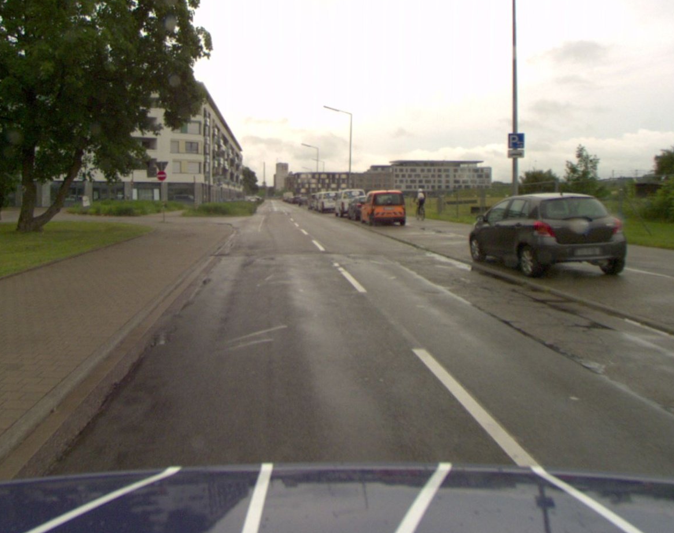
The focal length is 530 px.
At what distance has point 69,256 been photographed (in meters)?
12.7

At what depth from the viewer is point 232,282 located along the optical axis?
396 inches

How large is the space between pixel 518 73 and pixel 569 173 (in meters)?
28.1

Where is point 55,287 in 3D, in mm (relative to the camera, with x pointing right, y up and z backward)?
(-4969, -369, -8721)

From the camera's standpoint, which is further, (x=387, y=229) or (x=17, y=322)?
(x=387, y=229)

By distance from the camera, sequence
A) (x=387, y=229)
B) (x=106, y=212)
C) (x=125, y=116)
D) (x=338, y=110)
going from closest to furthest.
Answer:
(x=125, y=116) → (x=387, y=229) → (x=106, y=212) → (x=338, y=110)

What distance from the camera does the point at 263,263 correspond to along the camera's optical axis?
12593mm

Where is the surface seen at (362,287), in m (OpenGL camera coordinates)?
(0.35, -0.34, -9.72)

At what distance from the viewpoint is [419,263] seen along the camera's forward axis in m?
13.3

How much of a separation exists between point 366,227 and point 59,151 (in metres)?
14.4

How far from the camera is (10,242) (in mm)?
15358

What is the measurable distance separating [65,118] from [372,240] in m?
11.4

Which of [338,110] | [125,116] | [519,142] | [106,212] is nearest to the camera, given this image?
[519,142]

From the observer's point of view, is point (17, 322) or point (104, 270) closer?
point (17, 322)

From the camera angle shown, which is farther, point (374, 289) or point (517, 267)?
point (517, 267)

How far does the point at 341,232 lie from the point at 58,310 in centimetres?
1625

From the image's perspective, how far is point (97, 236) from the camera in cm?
1802

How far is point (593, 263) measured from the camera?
9832 millimetres

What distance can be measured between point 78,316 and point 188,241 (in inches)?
439

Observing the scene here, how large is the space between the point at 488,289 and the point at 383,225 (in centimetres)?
1722

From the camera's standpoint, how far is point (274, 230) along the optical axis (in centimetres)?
2316

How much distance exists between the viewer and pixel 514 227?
35.1ft

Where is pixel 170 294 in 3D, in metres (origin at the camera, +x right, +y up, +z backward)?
(-2.87, -0.45, -8.72)
